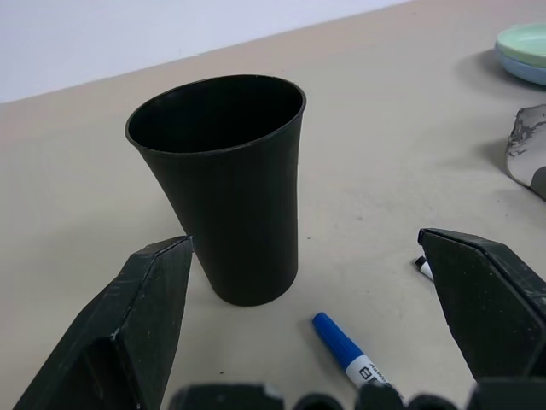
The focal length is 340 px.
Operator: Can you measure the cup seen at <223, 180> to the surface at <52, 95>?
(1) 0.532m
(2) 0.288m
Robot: 1
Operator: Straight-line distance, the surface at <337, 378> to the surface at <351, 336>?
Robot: 0.024m.
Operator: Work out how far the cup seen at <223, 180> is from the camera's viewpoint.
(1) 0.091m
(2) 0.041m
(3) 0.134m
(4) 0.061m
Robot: 3
